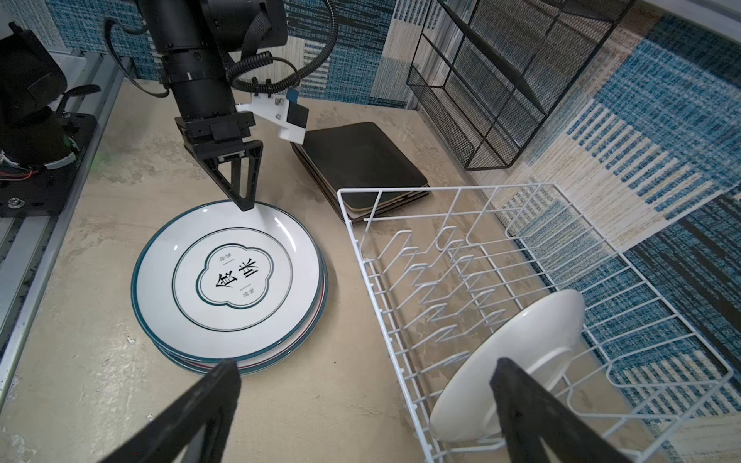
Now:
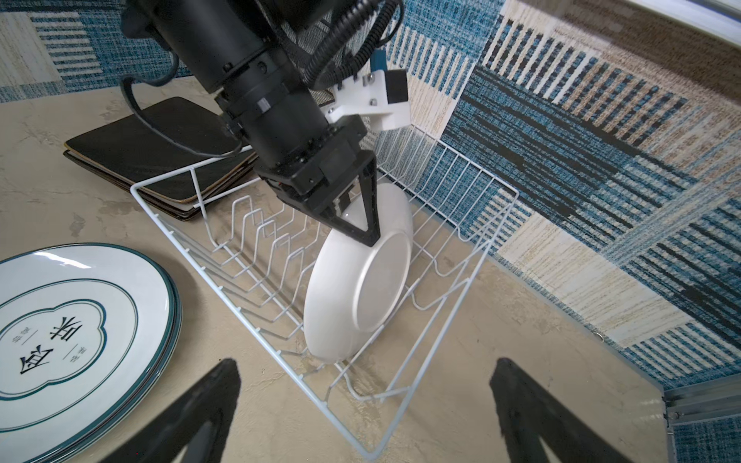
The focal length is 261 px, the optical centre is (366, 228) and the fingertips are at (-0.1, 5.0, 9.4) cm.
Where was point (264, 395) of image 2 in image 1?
[358, 422]
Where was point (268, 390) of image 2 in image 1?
[363, 419]
